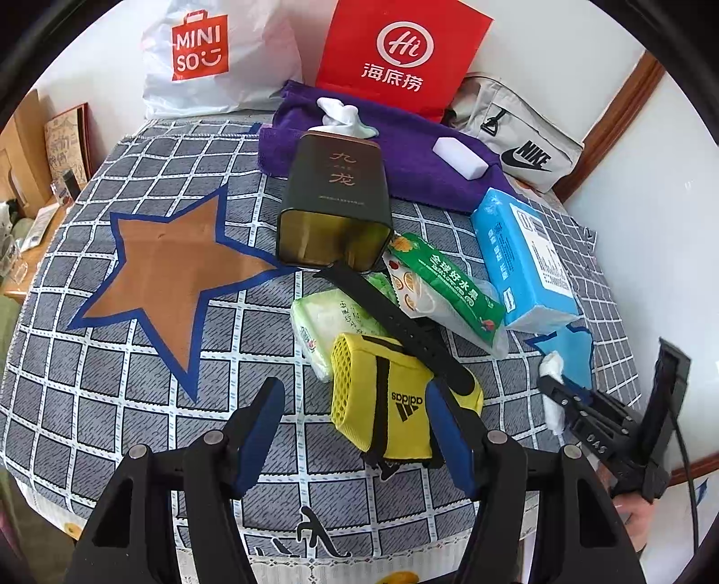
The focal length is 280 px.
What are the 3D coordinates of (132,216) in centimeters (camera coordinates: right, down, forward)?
(-21.2, -9.2, 18.8)

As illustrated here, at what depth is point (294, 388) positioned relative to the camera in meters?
0.172

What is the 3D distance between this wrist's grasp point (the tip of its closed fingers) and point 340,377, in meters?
0.016

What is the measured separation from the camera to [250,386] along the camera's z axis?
0.543 ft

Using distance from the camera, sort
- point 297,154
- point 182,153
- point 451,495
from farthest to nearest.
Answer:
point 182,153, point 297,154, point 451,495

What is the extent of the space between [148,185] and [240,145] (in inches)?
4.81

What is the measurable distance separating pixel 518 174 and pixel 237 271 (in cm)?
56.0

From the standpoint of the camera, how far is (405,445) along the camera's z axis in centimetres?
15.0

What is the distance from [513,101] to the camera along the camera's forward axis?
0.331m

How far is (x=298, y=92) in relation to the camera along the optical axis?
0.979ft

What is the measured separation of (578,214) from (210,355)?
2.989 feet

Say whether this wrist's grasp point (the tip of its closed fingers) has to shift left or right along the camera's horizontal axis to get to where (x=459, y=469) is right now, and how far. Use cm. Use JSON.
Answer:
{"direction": "right", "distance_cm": 3.3}

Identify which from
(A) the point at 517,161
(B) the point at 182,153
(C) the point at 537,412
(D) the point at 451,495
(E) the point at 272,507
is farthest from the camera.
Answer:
(A) the point at 517,161

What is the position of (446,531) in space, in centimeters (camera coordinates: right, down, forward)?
(6.8, 16.2, 14.9)

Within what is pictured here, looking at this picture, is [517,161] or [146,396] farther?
[517,161]

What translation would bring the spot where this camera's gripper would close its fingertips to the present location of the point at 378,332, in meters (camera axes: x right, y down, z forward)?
(0.016, -0.021, 0.056)

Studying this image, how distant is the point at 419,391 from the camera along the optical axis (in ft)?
0.568

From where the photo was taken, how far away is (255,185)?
0.241 m

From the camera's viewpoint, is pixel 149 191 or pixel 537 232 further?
pixel 537 232

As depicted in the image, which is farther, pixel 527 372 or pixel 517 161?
pixel 517 161

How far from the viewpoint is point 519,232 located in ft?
0.795

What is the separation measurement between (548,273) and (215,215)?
0.326 m

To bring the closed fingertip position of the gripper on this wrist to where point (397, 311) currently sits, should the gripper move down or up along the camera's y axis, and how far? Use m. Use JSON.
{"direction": "up", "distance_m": 0.035}

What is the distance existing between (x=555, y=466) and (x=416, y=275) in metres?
0.182

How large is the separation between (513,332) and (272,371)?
0.238 m

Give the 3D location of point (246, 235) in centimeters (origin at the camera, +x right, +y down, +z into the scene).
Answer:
(-9.2, -6.6, 21.5)

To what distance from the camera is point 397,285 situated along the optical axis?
0.694ft
